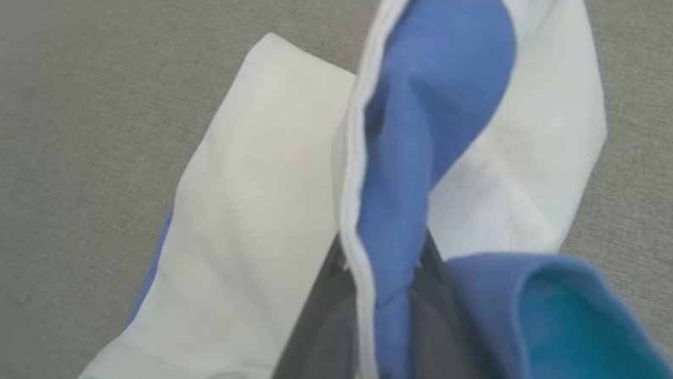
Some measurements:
Query: At what distance from the camera does pixel [84, 25] appear?
Result: About 344 mm.
Query: How far away from the viewer does pixel [14, 275] sit?
Result: Around 282 mm.
Query: Tell me the distance from the camera to pixel [65, 2].
Result: About 365 mm from the camera.
